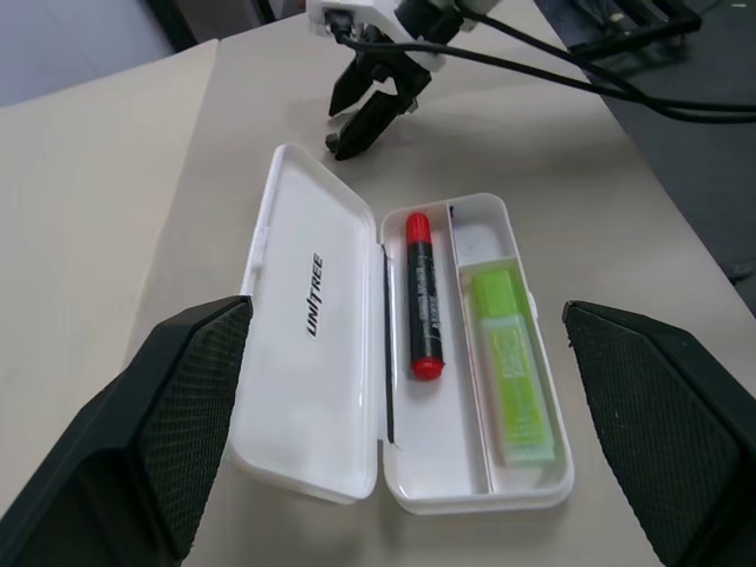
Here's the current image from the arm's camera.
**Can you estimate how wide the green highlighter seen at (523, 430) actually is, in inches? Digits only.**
1

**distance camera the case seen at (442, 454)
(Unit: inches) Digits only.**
9

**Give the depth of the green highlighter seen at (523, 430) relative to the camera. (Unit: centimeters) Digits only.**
22

